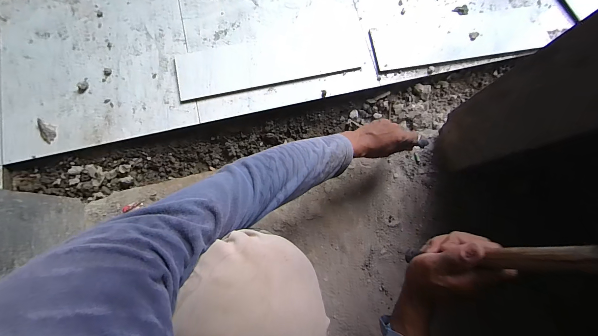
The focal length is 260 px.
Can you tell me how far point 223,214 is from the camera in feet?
0.86

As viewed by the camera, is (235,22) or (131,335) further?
(235,22)

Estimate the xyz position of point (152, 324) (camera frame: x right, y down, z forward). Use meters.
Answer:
(-0.090, 0.096, 0.162)

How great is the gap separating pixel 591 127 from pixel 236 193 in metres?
0.50

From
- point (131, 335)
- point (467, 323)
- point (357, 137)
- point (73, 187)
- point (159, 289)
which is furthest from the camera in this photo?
point (73, 187)

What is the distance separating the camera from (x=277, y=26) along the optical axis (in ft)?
2.52

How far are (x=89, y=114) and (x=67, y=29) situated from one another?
283 mm

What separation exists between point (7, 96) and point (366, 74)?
0.98m

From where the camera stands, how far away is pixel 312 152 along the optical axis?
1.455ft

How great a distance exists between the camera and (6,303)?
13.2 cm

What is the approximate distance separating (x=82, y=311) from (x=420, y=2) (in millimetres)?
1016

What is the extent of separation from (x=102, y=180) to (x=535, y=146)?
1.00 meters

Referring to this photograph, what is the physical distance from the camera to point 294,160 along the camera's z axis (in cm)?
40.9

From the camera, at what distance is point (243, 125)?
29.49 inches

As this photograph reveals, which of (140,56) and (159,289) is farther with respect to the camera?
(140,56)

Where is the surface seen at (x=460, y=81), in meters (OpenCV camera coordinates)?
(0.496, -0.266, 0.808)

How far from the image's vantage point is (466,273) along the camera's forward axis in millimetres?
305

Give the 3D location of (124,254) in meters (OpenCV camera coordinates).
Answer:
(-0.117, 0.058, 0.177)

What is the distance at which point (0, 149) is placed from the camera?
69.1cm

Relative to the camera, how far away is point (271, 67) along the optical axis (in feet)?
2.38

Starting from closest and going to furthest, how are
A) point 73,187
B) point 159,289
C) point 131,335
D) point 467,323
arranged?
point 131,335, point 159,289, point 467,323, point 73,187

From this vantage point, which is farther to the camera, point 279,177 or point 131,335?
point 279,177

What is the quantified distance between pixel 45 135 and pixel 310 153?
0.73 m
